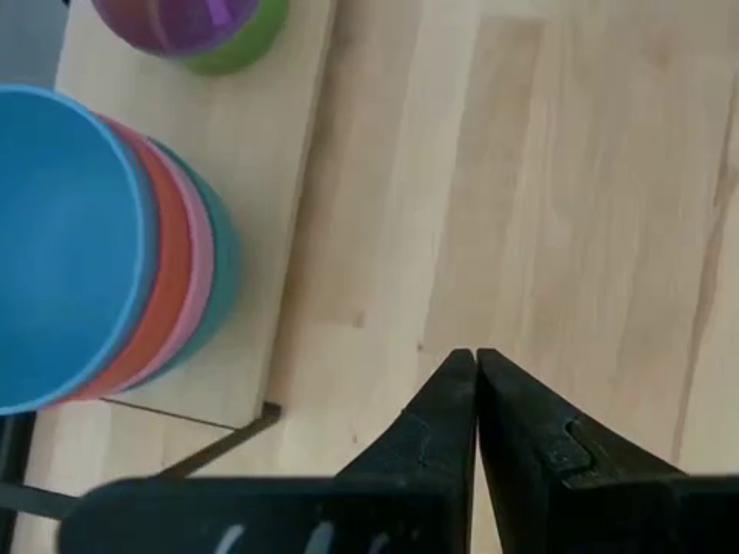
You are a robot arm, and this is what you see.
### On which side, left or right, of the fingers is the blue bowl at (46, 202)? Reply in plain English.
I'm going with left.

### How far does the green bowl at (240, 51) sit from the gripper fingertips? Reply in plain English.
Roughly 31.1 cm.

### Homework: in the wrist camera image, how far above or below the gripper axis is the blue bowl at (46, 202)? Reply in plain English.
The blue bowl at (46, 202) is 0.3 cm up.

### What's the remaining forward stroke to the blue bowl at (46, 202)? Reply in plain English.
I'd say 17.9 cm.

